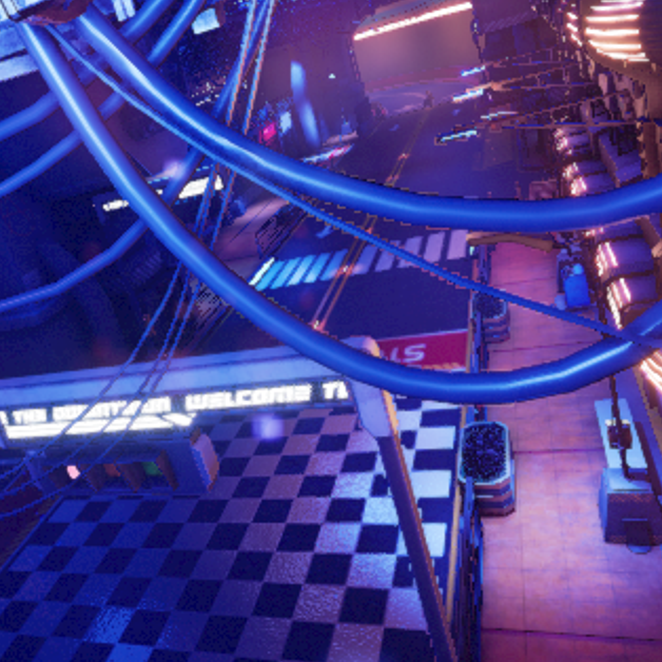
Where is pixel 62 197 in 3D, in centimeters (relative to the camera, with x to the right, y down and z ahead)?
(-1063, -530, 2487)

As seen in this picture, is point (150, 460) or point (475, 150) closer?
point (150, 460)

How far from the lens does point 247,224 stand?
4499cm

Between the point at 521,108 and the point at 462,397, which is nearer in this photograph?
the point at 462,397

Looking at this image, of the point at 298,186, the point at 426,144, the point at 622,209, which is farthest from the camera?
the point at 426,144

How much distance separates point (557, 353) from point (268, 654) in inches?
461

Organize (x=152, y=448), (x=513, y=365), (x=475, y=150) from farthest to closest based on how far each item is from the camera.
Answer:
(x=475, y=150) > (x=513, y=365) > (x=152, y=448)

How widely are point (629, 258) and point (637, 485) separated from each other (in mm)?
4099

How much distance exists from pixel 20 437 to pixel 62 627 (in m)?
8.47

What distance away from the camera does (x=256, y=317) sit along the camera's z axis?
178 inches

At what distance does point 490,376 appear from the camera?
446 cm

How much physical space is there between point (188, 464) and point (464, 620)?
575cm

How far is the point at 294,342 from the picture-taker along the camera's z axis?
4557 millimetres

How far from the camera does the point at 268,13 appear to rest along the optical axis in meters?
4.33

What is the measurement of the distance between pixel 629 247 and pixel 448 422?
686 centimetres

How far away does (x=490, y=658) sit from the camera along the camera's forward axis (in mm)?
12105

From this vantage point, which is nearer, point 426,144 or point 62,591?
point 62,591

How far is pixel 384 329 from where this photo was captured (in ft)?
81.6

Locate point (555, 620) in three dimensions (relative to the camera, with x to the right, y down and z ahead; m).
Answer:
(3.58, 4.78, 12.54)

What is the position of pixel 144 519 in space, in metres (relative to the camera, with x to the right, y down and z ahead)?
(-5.04, 4.95, 17.70)

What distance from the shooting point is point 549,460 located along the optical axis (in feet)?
53.5

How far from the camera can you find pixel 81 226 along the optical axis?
2605 centimetres

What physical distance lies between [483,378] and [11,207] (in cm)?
2327
